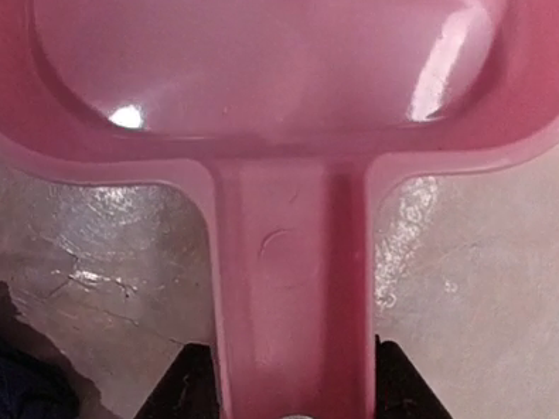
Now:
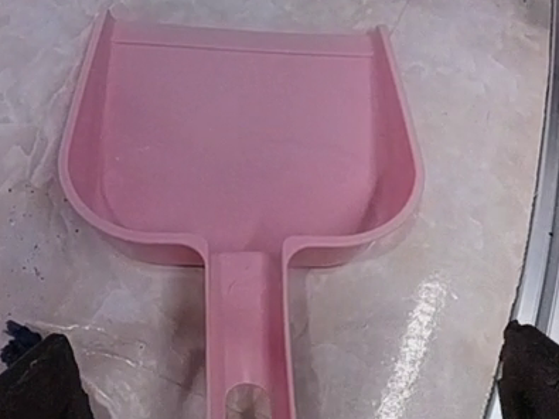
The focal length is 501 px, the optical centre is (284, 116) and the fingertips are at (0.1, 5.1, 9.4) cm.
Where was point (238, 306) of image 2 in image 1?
[275, 280]
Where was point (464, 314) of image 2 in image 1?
out of view
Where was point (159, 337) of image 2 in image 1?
[151, 280]
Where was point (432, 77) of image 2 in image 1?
out of view
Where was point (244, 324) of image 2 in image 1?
[286, 308]
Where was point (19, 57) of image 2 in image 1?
out of view
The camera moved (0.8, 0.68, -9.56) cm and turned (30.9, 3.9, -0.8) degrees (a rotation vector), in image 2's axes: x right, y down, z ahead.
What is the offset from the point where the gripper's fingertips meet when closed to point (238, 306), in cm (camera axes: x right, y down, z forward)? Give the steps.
In image 1: (275, 280)
Lens distortion: small
Without the rotation = (275, 280) rotated by (-30.9, -3.9, 0.8) degrees = (222, 695)
Shift in y = 695 - 306 = 389 px
Pixels from centre = 695 - 116 = 579 px
Depth = (focal length · move down - pixels from centre · move ahead) / shift = (501 · 0.68 - 579 · (-9.56)) / 389 = (340.68 - (-5535.24)) / 389 = 5875.92 / 389 = 15.1 cm
Right of the camera ≈ -1.5 cm
Down from the camera ≈ 6.0 cm
Offset = (right, down, depth) - fingertips = (-1.5, 6.0, 15.1) - (0.1, 5.1, 9.4) = (-1.6, 0.9, 5.7) cm
Would the fingertips close on that exact spot? no
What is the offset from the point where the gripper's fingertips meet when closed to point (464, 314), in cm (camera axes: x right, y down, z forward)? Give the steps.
In image 1: out of view, so can't triangulate
Depth ≈ 18.5 cm
Right of the camera ≈ 7.4 cm
Down from the camera ≈ 8.1 cm
Offset = (right, down, depth) - fingertips = (7.4, 8.1, 18.5) - (0.1, 5.1, 9.4) = (7.3, 3.0, 9.1) cm
Would the fingertips close on that exact spot? no
